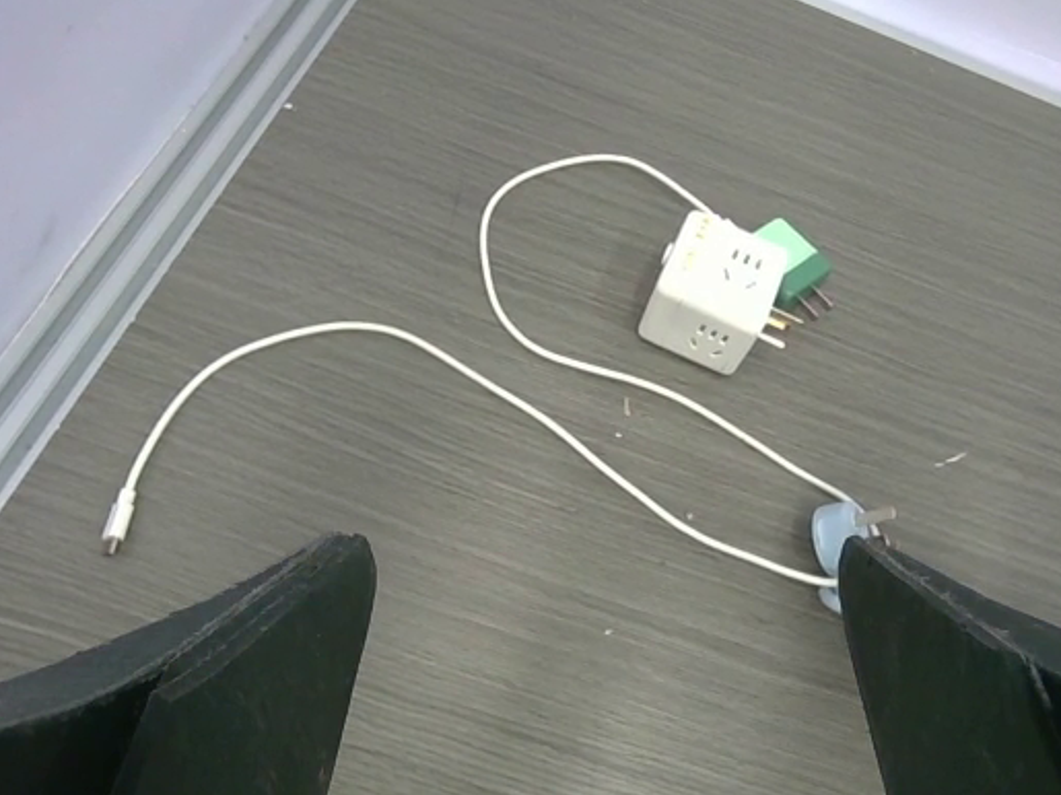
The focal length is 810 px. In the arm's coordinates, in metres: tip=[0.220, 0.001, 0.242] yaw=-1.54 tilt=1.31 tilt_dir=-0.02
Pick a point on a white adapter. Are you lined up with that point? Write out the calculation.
White adapter: at (711, 303)
Where the gripper would land if it went straight down: (512, 714)
Offset right in the image ~ 0.084 m
Offset up in the image ~ 0.187 m
Image right, in the arm's axes = (cos(yaw), sin(yaw)) = (cos(-1.54), sin(-1.54)) = (0.031, -1.000)
Image up, in the arm's axes = (-sin(yaw), cos(yaw)) = (1.000, 0.031)
Move = offset right * image right + offset up * image up = 0.084 * (0.031, -1.000) + 0.187 * (1.000, 0.031) = (0.190, -0.078) m
Target = tip + move = (0.220, 0.001) + (0.190, -0.078) = (0.410, -0.077) m
Distance to move = sqrt(0.190**2 + (-0.078)**2) = 0.205 m
Lined up (within 0.02 m)? 0.205 >= 0.02, so no
